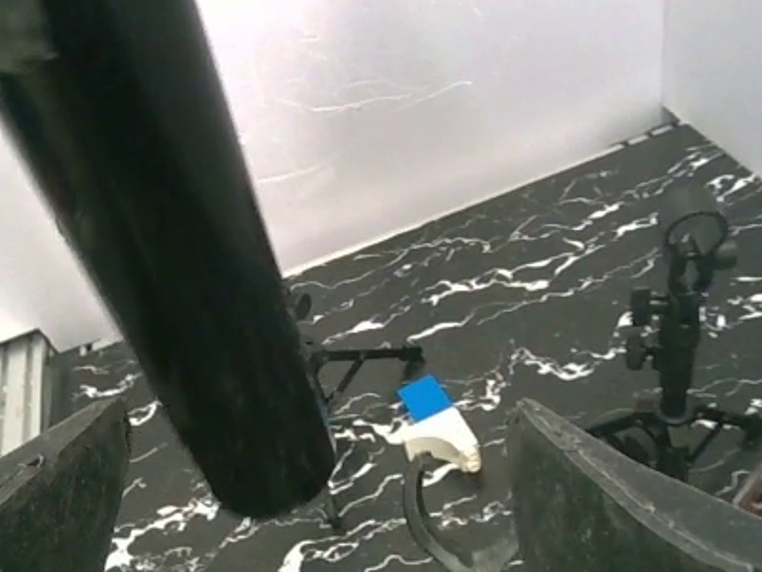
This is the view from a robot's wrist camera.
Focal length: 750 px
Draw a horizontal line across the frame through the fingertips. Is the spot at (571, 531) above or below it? In the frame, the spot at (571, 531) is below the fingertips.
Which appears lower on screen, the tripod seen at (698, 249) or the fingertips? In the photo, the fingertips appear lower than the tripod seen at (698, 249).
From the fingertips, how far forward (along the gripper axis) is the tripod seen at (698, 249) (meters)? It's 0.176 m.
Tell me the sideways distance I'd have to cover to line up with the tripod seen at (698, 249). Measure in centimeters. For the tripod seen at (698, 249): 18.2 cm right.
